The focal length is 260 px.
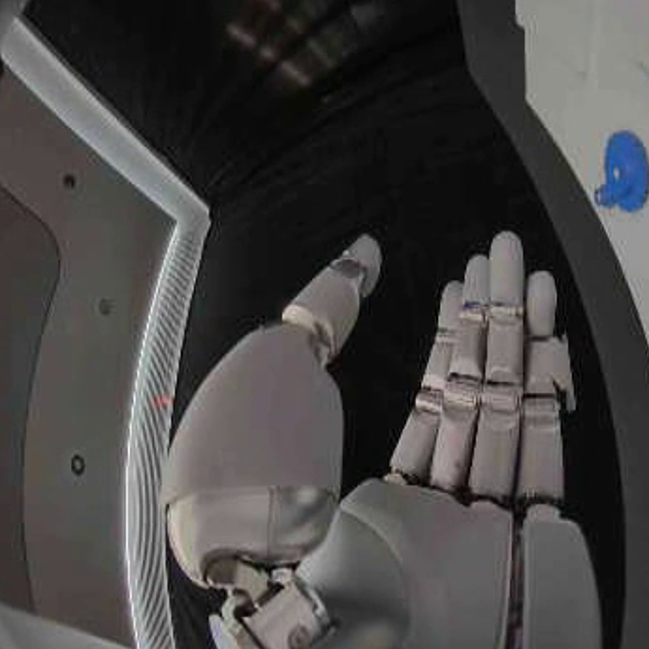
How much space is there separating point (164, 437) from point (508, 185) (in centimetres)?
175.8

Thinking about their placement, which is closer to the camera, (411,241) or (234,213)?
(411,241)

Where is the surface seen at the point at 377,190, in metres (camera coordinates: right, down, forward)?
(0.181, -0.393, 0.871)

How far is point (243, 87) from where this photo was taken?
3.536 feet

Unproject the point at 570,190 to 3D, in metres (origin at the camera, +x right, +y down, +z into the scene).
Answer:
(0.317, -0.151, 0.214)

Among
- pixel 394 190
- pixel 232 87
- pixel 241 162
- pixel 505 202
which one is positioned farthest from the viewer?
pixel 241 162

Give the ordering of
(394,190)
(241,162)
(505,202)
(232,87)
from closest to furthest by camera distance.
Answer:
(505,202)
(394,190)
(232,87)
(241,162)

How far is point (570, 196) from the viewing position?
218 mm

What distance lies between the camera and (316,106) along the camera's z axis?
3.736ft

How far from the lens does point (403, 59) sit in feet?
2.912

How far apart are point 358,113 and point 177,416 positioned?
5.061 feet

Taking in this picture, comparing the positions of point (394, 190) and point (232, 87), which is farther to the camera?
point (232, 87)

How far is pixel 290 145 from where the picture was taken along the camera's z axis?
1322 mm

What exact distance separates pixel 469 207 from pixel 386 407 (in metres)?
0.535

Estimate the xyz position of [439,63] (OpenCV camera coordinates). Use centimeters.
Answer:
(46.5, -97.1, 85.0)

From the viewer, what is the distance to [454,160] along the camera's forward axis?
0.720m

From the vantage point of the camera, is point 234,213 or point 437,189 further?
point 234,213

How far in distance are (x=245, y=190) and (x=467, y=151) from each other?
4.069 ft

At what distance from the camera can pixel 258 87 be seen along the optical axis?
1.078 metres

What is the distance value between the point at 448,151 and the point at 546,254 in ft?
1.478

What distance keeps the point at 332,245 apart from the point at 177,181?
1.306m

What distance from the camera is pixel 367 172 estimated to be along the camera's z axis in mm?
925

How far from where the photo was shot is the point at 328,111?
45.12 inches
